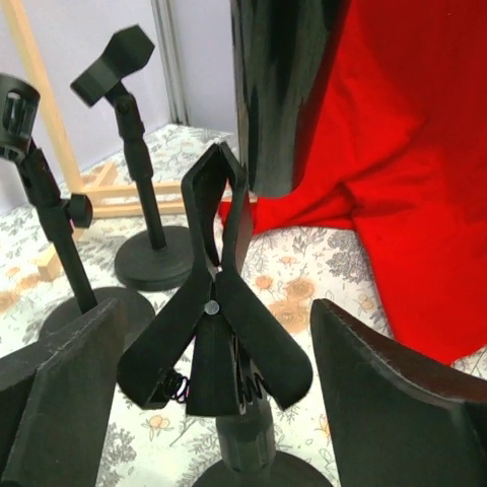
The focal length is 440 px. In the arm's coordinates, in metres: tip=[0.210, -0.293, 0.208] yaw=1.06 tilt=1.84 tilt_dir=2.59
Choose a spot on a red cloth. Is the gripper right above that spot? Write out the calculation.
Red cloth: pixel (482, 149)
Spot straight below the gripper: (219, 303)
Offset right in the image ≈ 0.265 m
Offset up in the image ≈ 0.324 m
Image right, in the arm's axes = (cos(yaw), sin(yaw)) = (cos(1.06), sin(1.06)) = (0.489, 0.872)
Image up, in the arm's axes = (-sin(yaw), cos(yaw)) = (-0.872, 0.489)
Move = offset right × image right + offset up × image up = 0.265 × (0.489, 0.872) + 0.324 × (-0.872, 0.489) = (-0.153, 0.390) m
Goal = tip + move = (0.210, -0.293) + (-0.153, 0.390) = (0.057, 0.097) m
Length of the move = √((-0.153)² + 0.390²) = 0.419 m
Lined up (within 0.02 m)? 0.419 ≥ 0.02, so no
